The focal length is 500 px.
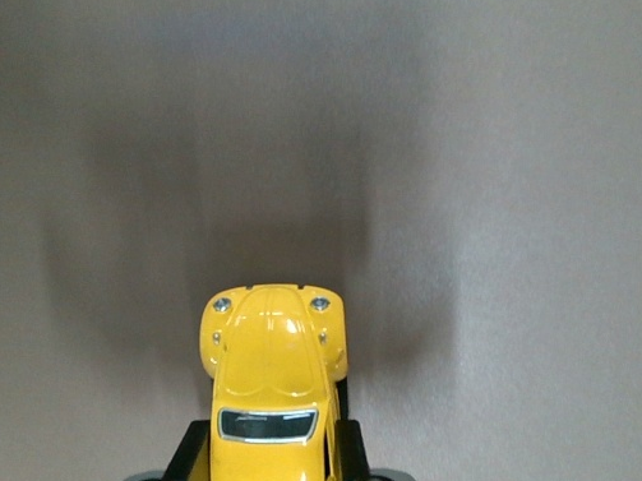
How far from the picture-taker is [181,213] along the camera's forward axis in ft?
0.548

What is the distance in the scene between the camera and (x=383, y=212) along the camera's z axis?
164 millimetres

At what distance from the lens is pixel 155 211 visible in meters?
0.168

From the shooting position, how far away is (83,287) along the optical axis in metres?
0.171

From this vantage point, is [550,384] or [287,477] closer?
[287,477]

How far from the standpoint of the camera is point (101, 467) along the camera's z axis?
0.573 feet

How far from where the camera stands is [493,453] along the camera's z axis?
0.167 metres

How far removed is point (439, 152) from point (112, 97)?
0.361ft

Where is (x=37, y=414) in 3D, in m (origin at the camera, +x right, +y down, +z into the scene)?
(-0.104, 0.064, 0.174)

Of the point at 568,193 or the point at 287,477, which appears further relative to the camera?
the point at 568,193

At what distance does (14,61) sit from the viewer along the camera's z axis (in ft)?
0.546

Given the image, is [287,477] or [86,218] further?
[86,218]

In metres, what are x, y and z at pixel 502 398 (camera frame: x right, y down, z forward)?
(0.061, 0.054, 0.166)

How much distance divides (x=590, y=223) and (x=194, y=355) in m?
0.139

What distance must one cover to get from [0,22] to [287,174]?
0.110 m

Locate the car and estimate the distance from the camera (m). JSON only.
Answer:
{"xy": [275, 429], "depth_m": 0.135}

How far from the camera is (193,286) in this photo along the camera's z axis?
16.9 centimetres

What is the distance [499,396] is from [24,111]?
0.619ft
